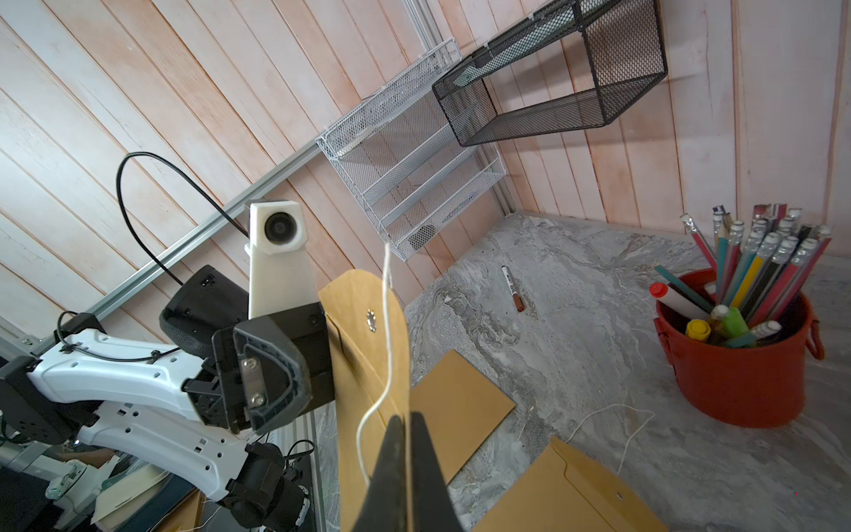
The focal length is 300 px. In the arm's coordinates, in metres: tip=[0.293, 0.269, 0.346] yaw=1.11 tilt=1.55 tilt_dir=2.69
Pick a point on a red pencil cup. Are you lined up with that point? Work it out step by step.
Red pencil cup: at (736, 369)
Spot straight below the gripper: below the picture
Gap right in the picture ≈ 0.184 m
Gap up in the picture ≈ 0.131 m
Picture right, in the arm's axes = (cos(yaw), sin(yaw)) = (cos(1.11), sin(1.11)) = (0.445, 0.896)
Picture up, in the arm's axes = (-sin(yaw), cos(yaw)) = (-0.896, 0.445)
Move = gap right * picture right + gap up * picture up = 0.184 * (0.445, 0.896) + 0.131 * (-0.896, 0.445) = (-0.035, 0.223) m
New position = tip + move = (0.293, 0.269) + (-0.035, 0.223) = (0.258, 0.492) m
Distance to move = sqrt((-0.035)^2 + 0.223^2) = 0.226 m
Lined up (within 0.02 m)? 0.226 >= 0.02, so no
